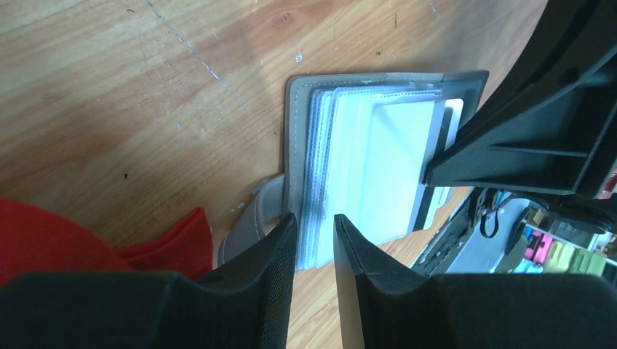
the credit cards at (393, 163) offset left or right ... 4.2 cm to the right
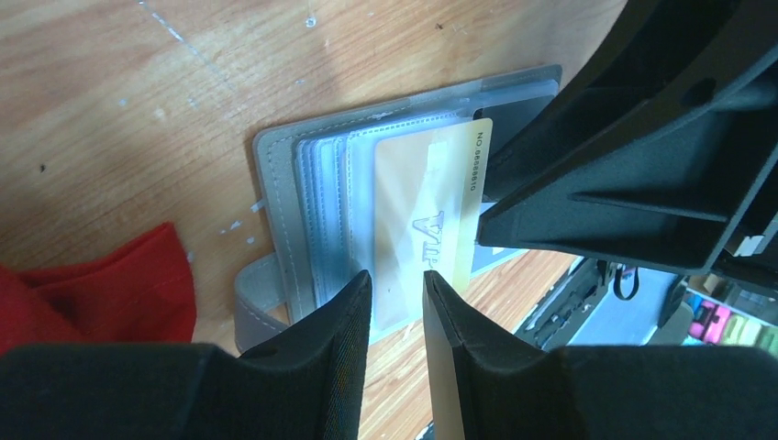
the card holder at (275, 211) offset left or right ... 3.7 cm to the left
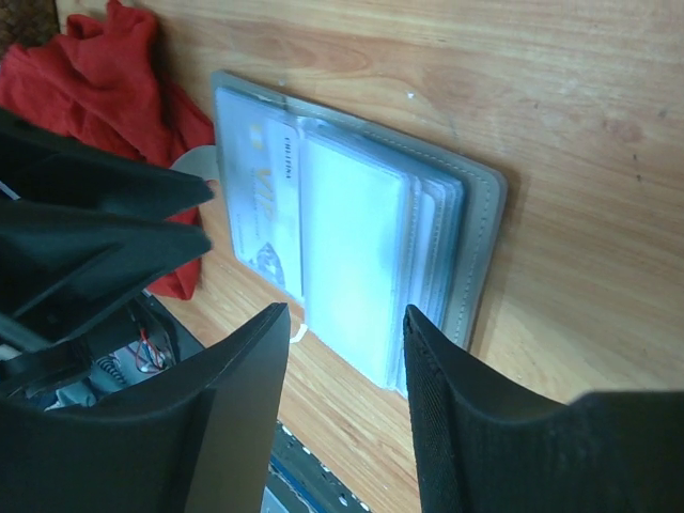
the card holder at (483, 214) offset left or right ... 4.2 cm to the right
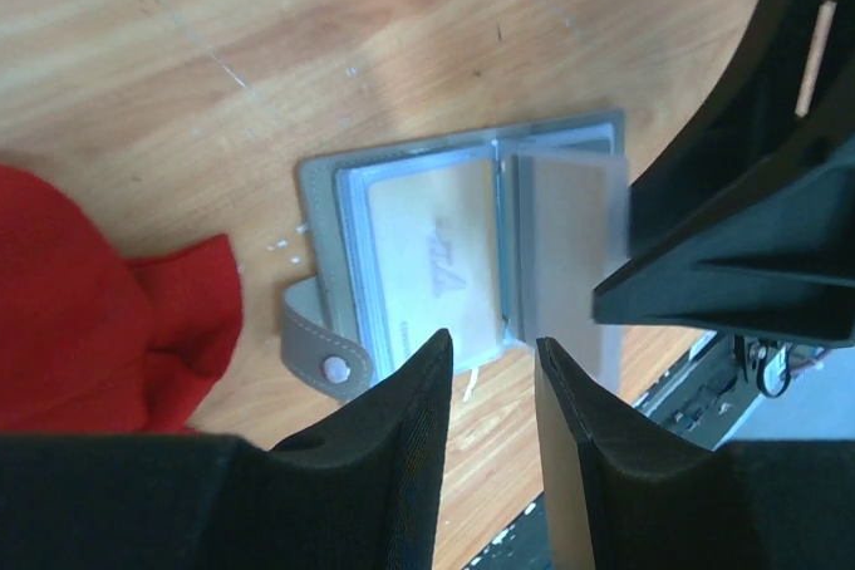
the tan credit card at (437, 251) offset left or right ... 2.3 cm to the left
